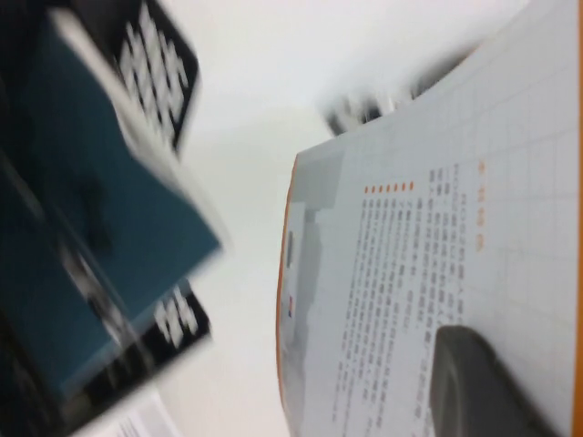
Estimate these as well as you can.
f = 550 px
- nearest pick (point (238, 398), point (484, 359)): Point (484, 359)
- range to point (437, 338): 10.9 centimeters
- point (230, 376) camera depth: 71.2 centimeters
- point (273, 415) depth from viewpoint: 71.8 centimeters
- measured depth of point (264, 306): 81.2 centimeters
